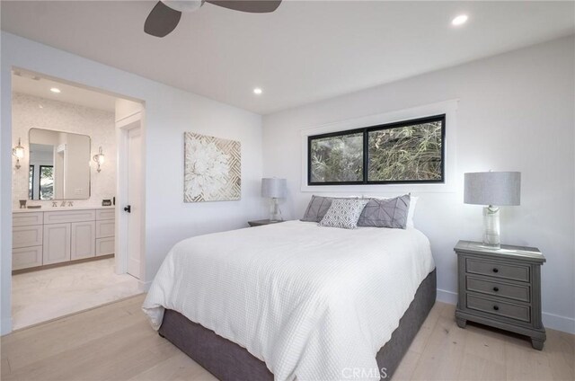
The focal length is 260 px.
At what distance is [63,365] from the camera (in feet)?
5.79

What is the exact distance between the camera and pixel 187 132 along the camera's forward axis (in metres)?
3.44

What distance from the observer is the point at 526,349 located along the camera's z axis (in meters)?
1.93

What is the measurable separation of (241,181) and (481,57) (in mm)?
3343

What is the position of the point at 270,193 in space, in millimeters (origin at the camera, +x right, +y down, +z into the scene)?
(-253, 48, 3939)

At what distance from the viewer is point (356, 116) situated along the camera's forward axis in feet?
11.4

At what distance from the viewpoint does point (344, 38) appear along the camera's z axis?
2227mm

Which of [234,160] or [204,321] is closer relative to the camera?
[204,321]

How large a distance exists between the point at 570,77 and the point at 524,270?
1.68 m

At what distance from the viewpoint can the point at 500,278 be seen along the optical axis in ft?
6.91

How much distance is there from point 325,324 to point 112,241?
4746mm

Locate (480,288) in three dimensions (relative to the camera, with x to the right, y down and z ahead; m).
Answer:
(1.64, 0.84, 2.20)

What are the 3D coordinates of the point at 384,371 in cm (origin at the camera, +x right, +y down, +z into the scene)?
(56, 104, 149)

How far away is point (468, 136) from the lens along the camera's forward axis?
8.72 ft

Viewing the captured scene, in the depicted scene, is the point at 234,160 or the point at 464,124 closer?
the point at 464,124

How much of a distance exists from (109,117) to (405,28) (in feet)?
16.4

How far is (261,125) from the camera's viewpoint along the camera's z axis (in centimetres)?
460

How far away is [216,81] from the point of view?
3.14 m

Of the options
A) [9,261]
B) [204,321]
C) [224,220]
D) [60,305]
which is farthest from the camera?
[224,220]

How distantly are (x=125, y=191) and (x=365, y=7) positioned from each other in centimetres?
364

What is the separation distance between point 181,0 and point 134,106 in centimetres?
231

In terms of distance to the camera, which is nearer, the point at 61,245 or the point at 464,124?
the point at 464,124

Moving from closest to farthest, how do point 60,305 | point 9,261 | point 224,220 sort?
point 9,261 → point 60,305 → point 224,220
